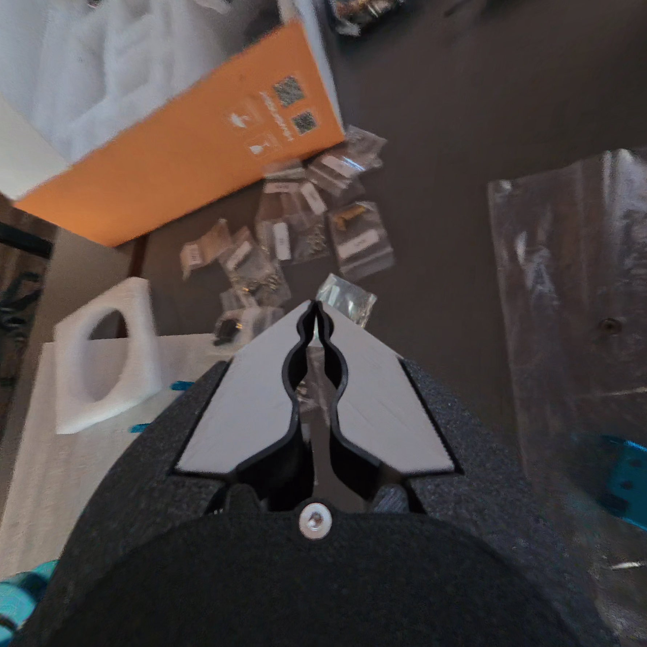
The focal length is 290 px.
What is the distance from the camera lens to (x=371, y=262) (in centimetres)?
21.5

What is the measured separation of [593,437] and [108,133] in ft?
1.352

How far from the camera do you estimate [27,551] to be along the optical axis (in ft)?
0.877

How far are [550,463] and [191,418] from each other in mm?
180

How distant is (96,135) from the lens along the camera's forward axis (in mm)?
265

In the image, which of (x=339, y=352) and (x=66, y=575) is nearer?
(x=66, y=575)

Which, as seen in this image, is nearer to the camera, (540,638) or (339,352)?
(540,638)

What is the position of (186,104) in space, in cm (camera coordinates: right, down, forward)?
(-9.3, -14.9, 20.2)

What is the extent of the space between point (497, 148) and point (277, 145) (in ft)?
0.533

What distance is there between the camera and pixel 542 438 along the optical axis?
15.8 centimetres

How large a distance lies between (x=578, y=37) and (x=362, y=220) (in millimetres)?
180

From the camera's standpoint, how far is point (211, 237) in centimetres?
28.0

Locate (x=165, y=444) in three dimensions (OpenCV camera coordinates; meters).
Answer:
(-0.037, 0.028, 0.067)

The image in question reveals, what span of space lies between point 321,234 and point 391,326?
9.4cm

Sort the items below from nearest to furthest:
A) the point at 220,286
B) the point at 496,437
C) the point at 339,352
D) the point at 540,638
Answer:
the point at 540,638
the point at 339,352
the point at 496,437
the point at 220,286

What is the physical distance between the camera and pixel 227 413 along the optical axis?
0.248 feet

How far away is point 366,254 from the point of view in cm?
21.5

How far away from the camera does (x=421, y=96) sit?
9.21 inches

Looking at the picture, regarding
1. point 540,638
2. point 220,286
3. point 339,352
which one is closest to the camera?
point 540,638

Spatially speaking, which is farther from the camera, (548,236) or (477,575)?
(548,236)

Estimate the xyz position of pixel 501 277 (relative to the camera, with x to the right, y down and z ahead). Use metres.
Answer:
(0.110, -0.028, 0.184)

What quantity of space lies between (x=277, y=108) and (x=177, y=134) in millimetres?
77

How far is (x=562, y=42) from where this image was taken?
204 millimetres
